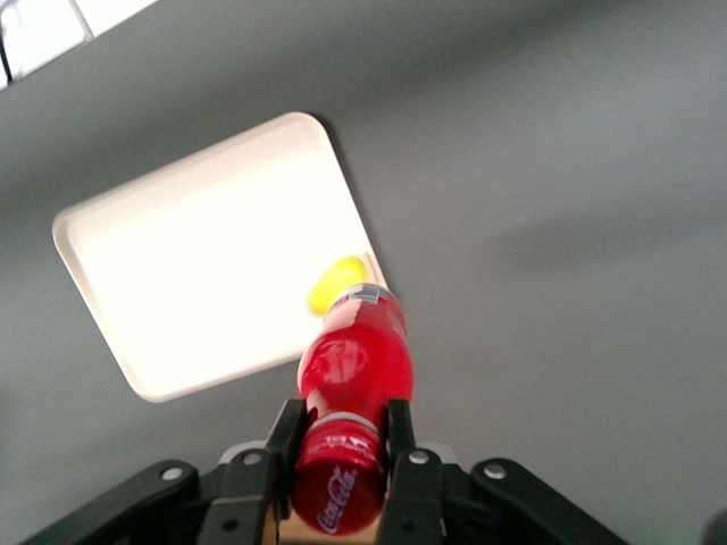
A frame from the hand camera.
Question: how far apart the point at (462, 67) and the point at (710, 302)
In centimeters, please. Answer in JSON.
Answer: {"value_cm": 37.3}

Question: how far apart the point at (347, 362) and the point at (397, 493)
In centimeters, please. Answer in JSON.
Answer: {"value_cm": 7.2}

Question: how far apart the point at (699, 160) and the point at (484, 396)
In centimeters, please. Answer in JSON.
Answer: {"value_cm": 34.3}

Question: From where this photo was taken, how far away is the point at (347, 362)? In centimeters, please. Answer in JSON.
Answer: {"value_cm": 16.2}

